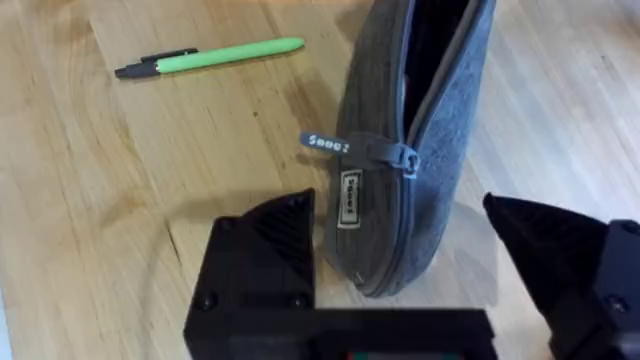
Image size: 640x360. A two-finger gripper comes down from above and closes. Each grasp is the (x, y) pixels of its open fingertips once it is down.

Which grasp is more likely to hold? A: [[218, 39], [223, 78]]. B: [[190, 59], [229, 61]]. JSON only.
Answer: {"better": "A", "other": "too_narrow"}

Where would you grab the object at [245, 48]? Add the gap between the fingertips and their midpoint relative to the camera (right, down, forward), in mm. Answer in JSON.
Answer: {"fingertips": [[205, 24], [210, 94]], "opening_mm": 59, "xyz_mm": [-86, -99, 288]}

